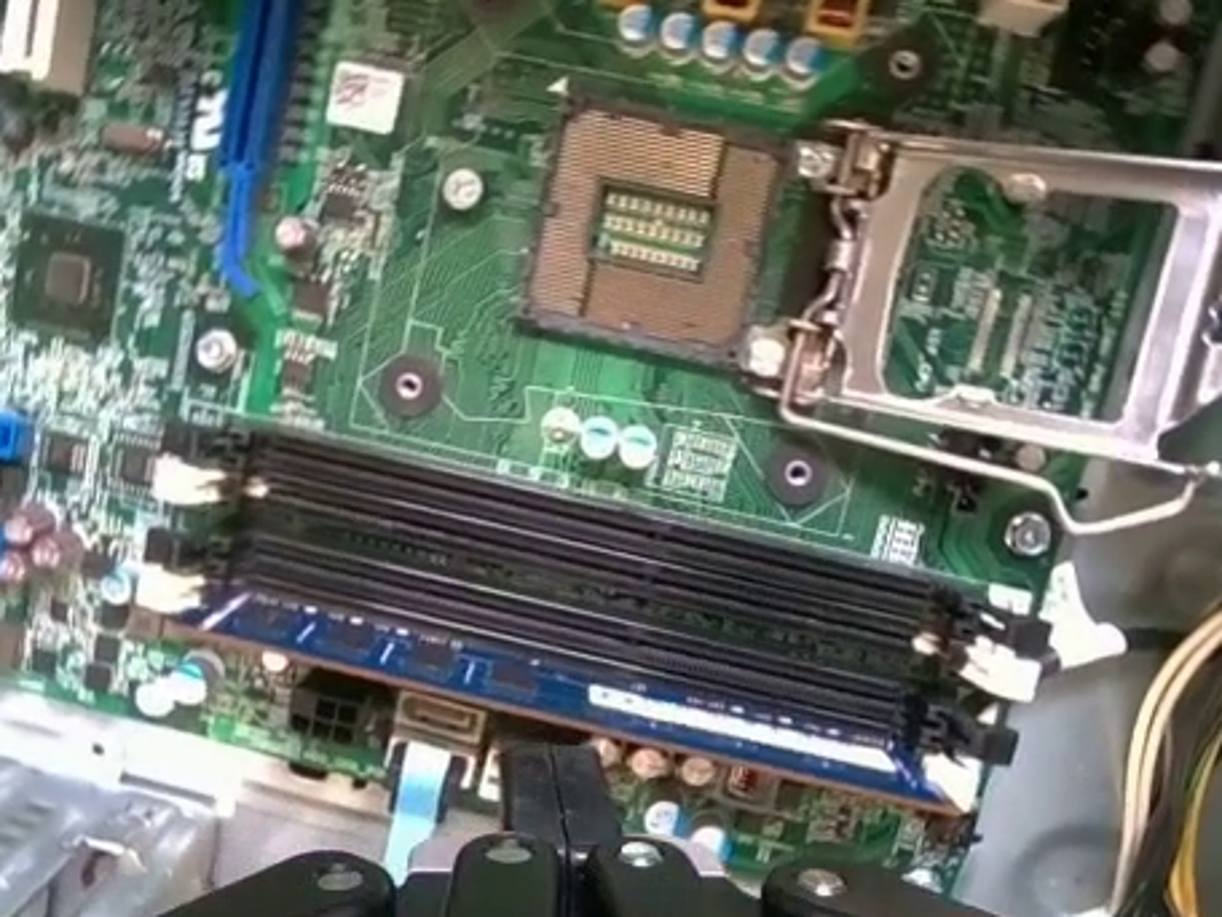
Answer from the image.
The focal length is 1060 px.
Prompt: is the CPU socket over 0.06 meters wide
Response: no

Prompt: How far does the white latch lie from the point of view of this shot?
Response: 0.184 meters

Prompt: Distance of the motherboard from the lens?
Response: 0.203 meters

